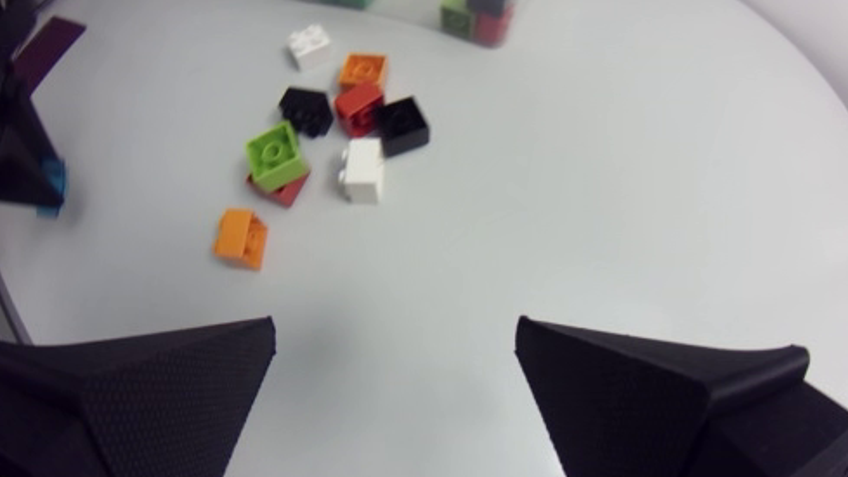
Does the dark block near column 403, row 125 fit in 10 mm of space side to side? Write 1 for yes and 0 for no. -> 0
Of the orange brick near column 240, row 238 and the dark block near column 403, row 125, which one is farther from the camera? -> the dark block
